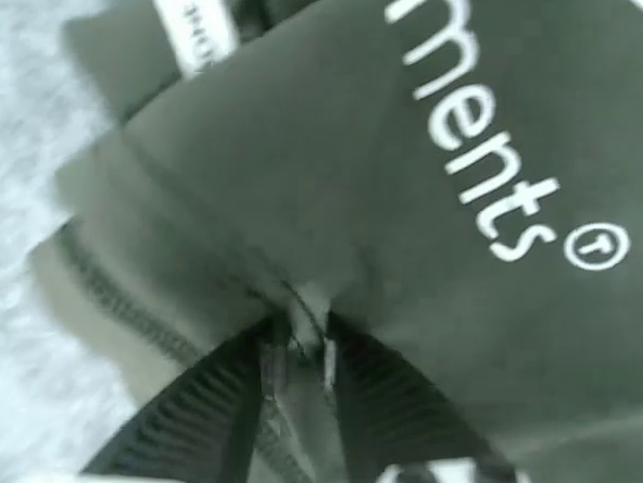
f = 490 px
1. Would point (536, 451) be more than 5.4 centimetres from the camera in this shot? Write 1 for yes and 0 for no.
1
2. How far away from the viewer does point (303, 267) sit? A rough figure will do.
12 centimetres
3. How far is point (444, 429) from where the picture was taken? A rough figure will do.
9 centimetres
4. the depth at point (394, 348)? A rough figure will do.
12 centimetres
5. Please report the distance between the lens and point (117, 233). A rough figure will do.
11 centimetres
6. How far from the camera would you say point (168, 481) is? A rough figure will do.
8 centimetres
